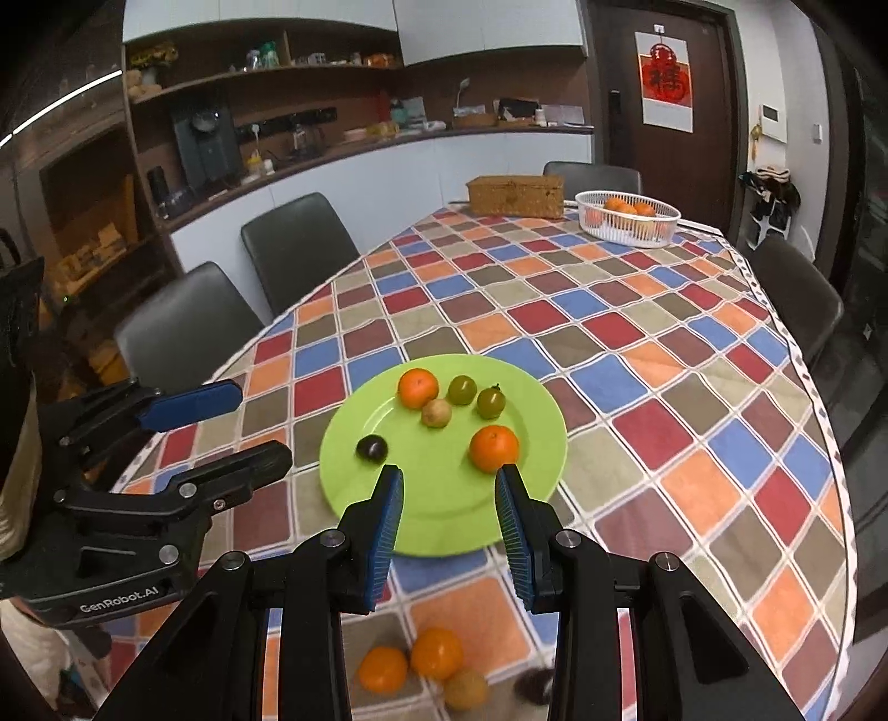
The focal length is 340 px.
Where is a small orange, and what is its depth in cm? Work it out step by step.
Location: (494, 446)
Opposite edges: (470, 459), (516, 437)
Size in the image = sqrt((516 - 470)**2 + (459 - 437)**2) = 51 px
Actual size ~ 4.1 cm
Depth = focal length * actual size / size in the image = 340 * 4.1 / 51 = 27.3 cm
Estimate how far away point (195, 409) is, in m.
0.138
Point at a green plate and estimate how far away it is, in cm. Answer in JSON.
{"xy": [448, 517], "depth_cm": 24.9}
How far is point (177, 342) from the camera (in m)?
0.661
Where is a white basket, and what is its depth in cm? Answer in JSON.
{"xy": [624, 229], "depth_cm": 60.5}
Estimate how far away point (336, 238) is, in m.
1.095
